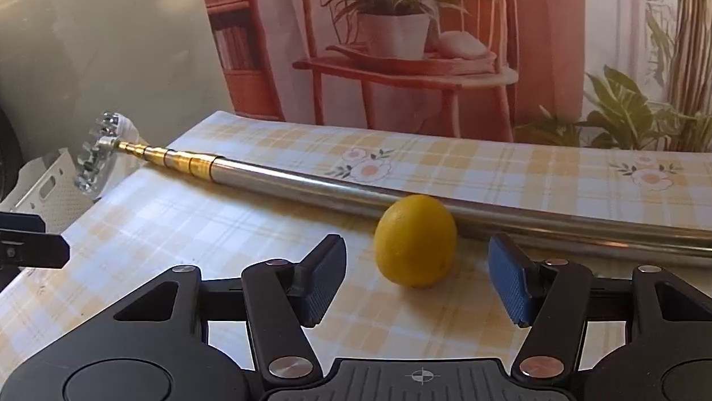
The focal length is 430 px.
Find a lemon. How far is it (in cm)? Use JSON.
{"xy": [416, 233], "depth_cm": 25.9}
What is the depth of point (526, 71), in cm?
68.0
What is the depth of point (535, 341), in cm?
6.5
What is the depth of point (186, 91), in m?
1.176
